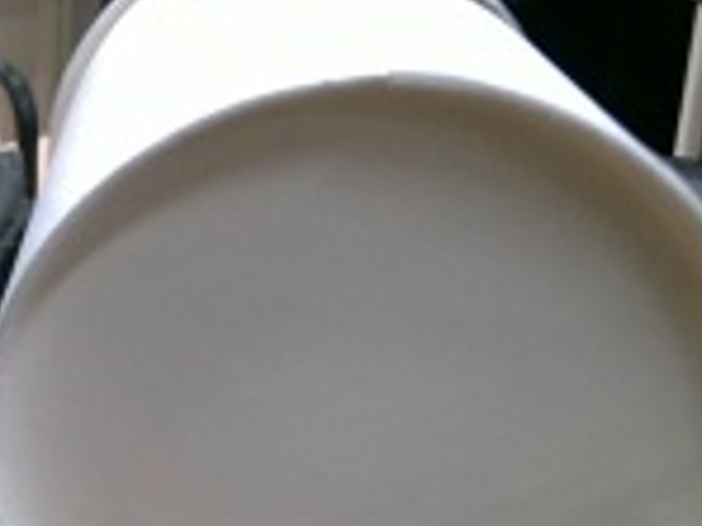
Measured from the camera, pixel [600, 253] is 0.074 metres away.
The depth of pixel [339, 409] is 0.076 metres.
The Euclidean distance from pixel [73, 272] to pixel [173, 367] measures 0.010 metres.
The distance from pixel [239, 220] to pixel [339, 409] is 0.016 metres.
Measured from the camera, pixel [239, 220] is 0.071 metres away.
